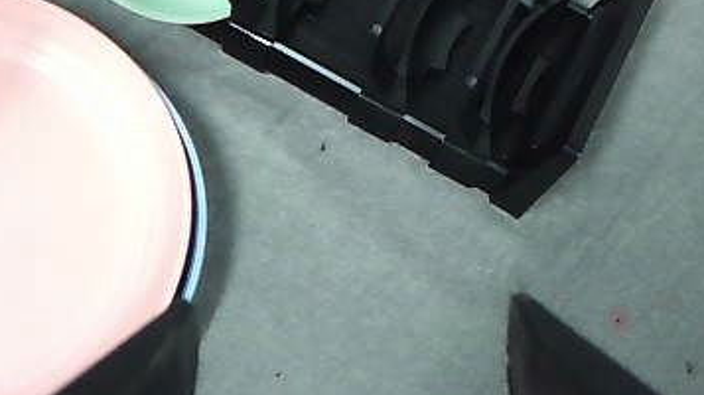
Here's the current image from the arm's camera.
Q: If this photo were rotated a quarter turn clockwise, which part would the dish rack @ x=474, y=91 end up in, top or bottom?
A: bottom
Q: In a right-to-left scan of the image, is the dish rack @ x=474, y=91 met before or after the midpoint?
A: before
